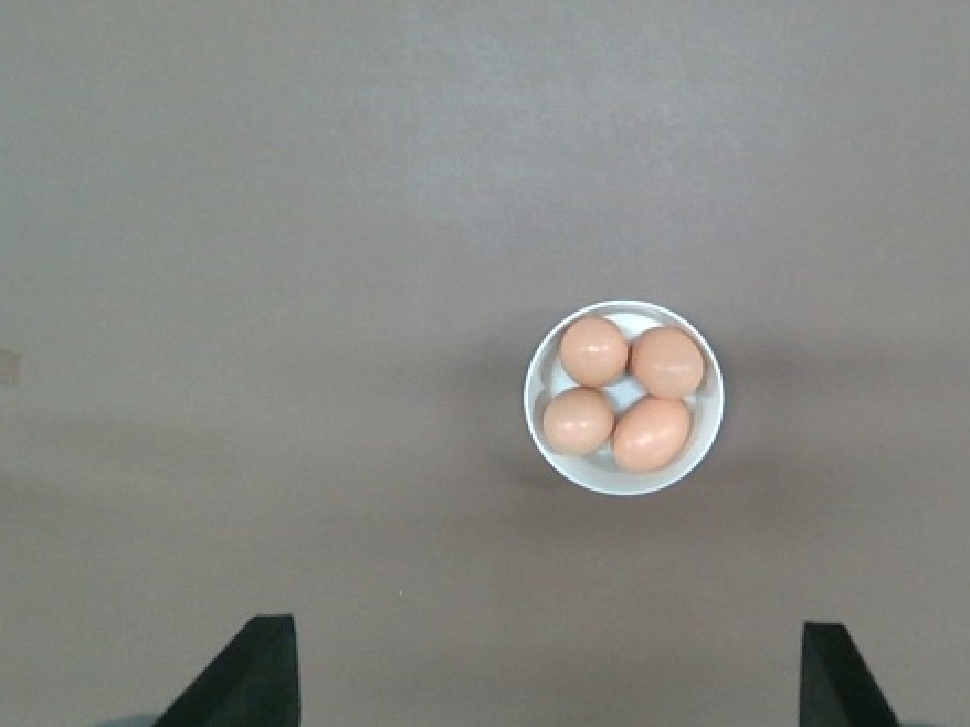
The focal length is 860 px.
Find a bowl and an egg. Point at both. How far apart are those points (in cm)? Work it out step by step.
Bowl: pixel (595, 469), depth ≈ 52.7 cm
Egg: pixel (648, 436), depth ≈ 51.1 cm
Gap in the image plane ≈ 3.9 cm
Depth gap = 52.7 − 51.1 = 1.6 cm
Straight-line distance = √(gap in the image plane² + depth gap²) = √(3.9² + 1.6²) = 4.2 cm
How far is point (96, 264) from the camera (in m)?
0.549
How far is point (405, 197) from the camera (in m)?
0.545
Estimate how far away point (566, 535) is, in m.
0.575
